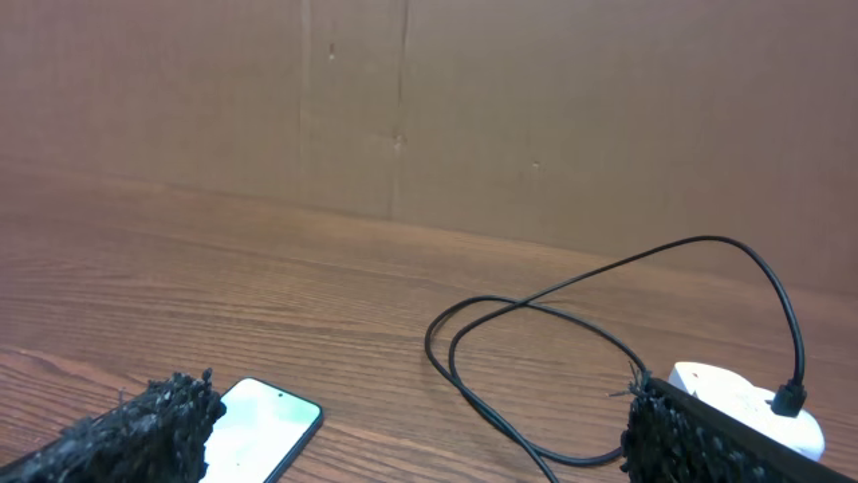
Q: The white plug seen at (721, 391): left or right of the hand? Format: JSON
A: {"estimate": "right"}
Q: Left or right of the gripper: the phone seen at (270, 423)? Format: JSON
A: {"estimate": "left"}
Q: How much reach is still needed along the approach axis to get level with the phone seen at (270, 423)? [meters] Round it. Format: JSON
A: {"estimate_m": 0.15}
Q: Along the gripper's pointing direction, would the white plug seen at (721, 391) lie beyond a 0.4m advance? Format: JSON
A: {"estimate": false}
